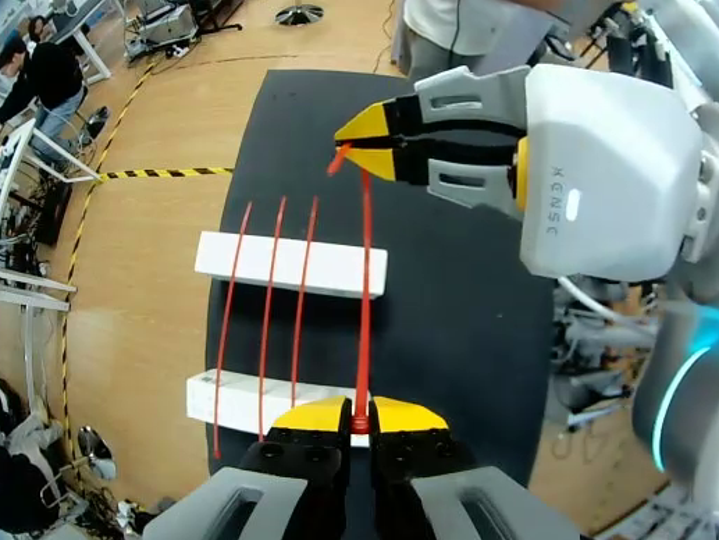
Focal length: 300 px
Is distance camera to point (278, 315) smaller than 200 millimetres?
No
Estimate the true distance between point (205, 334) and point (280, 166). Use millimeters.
Around 992 millimetres
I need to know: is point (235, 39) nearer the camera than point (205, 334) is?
No
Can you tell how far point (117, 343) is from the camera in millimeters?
Around 1147 millimetres
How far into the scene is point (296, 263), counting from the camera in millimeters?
Around 401 millimetres
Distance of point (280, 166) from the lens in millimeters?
Around 542 millimetres
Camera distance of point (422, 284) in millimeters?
Around 521 millimetres
